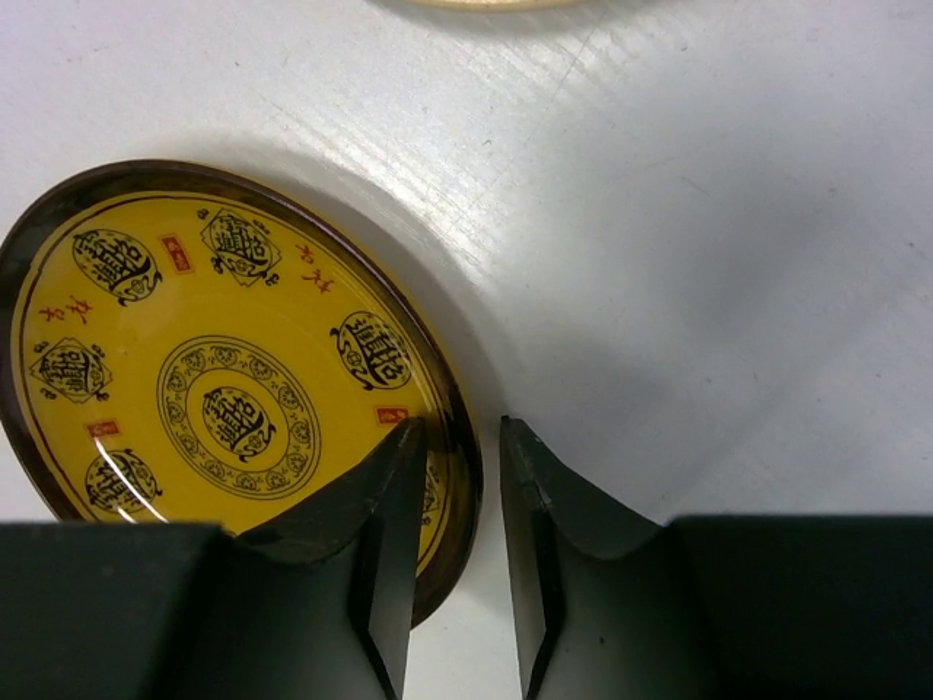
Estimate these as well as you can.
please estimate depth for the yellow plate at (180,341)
approximately 15.7 cm

